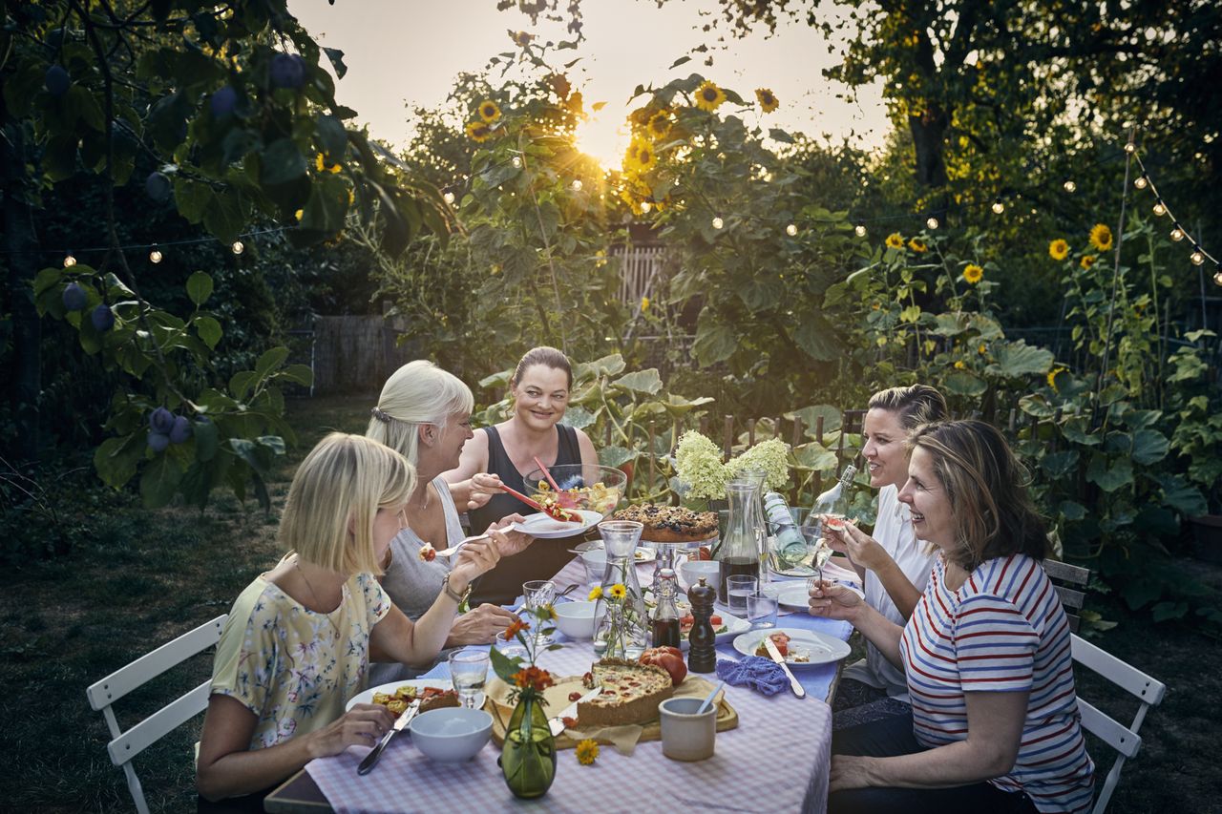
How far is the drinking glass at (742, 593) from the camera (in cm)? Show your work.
Opposite edges: (742, 574), (742, 617)
Real span ≈ 11.1 cm
Span in pixels = 617 - 574 = 43 px
Focal length ≈ 970 px
Distance from the camera = focal length * real span / span in pixels = 970 * 11.1 / 43 = 250.4 cm
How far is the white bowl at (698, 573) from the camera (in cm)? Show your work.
Opposite edges: (678, 574), (719, 574)
Real span ≈ 12.0 cm
Span in pixels = 719 - 678 = 41 px
Distance from the camera = focal length * real span / span in pixels = 970 * 12.0 / 41 = 283.9 cm
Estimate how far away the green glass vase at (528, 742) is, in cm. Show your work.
Opposite edges: (528, 697), (528, 800)
Real span ≈ 16.4 cm
Span in pixels = 800 - 697 = 103 px
Distance from the camera = focal length * real span / span in pixels = 970 * 16.4 / 103 = 154.4 cm
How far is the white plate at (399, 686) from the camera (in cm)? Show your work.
Opposite edges: (347, 702), (452, 682)
Real span ≈ 21.9 cm
Span in pixels = sqrt((452 - 347)^2 + (702 - 682)^2) = 107 px
Distance from the camera = focal length * real span / span in pixels = 970 * 21.9 / 107 = 198.5 cm
